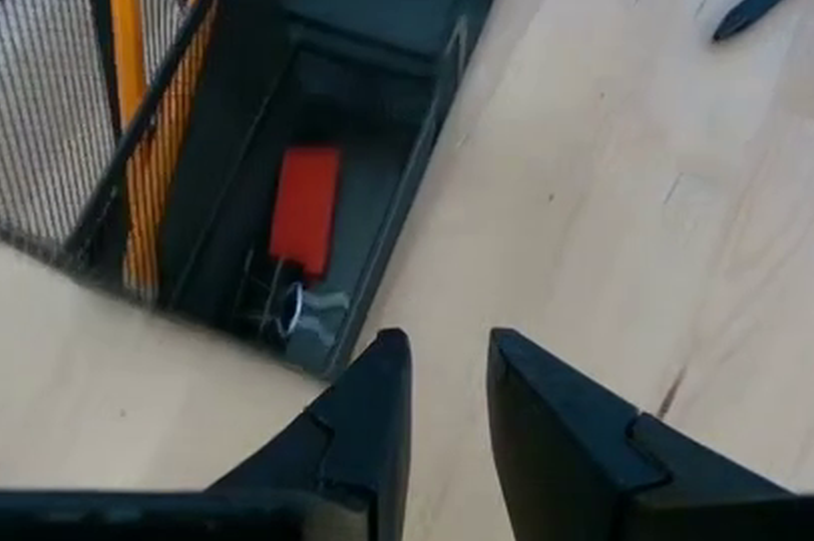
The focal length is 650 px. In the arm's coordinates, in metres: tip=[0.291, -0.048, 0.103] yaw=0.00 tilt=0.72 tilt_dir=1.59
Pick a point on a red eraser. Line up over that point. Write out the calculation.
Red eraser: at (307, 203)
Where the gripper would land: (410, 430)
Error right in the image ≈ -0.035 m
Error up in the image ≈ 0.078 m
Image right, in the arm's axes = (cos(yaw), sin(yaw)) = (cos(0.00), sin(0.00)) = (1.000, 0.000)
Image up, in the arm's axes = (-sin(yaw), cos(yaw)) = (0.000, 1.000)
Move = error right × image right + error up × image up = -0.035 × (1.000, 0.000) + 0.078 × (0.000, 1.000) = (-0.035, 0.078) m
Target = tip + move = (0.291, -0.048) + (-0.035, 0.078) = (0.256, 0.030) m
Length of the move = √((-0.035)² + 0.078²) = 0.085 m
Lined up to begin with (within 0.02 m)? 0.085 ≥ 0.02, so no
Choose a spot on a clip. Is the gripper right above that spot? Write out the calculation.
Clip: at (293, 309)
Where the gripper would land: (410, 430)
Error right in the image ≈ -0.039 m
Error up in the image ≈ 0.040 m
Image right, in the arm's axes = (cos(yaw), sin(yaw)) = (cos(0.00), sin(0.00)) = (1.000, 0.000)
Image up, in the arm's axes = (-sin(yaw), cos(yaw)) = (0.000, 1.000)
Move = error right × image right + error up × image up = -0.039 × (1.000, 0.000) + 0.040 × (0.000, 1.000) = (-0.039, 0.040) m
Target = tip + move = (0.291, -0.048) + (-0.039, 0.040) = (0.252, -0.008) m
Length of the move = √((-0.039)² + 0.040²) = 0.056 m
Lined up (within 0.02 m)? 0.056 ≥ 0.02, so no
